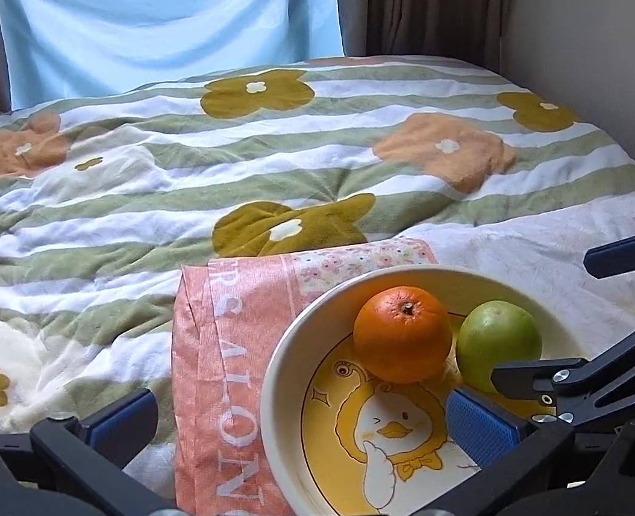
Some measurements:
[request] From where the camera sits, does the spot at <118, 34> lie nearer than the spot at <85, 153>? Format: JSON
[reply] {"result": false}
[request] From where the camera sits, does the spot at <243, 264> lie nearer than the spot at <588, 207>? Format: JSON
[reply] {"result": true}
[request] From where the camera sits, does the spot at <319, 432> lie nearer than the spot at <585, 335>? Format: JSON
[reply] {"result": true}
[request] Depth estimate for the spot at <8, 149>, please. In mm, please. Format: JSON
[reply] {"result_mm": 874}
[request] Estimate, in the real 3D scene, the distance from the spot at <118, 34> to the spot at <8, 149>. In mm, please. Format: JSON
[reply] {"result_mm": 568}
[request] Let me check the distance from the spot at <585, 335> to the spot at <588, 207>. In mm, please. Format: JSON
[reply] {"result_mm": 212}
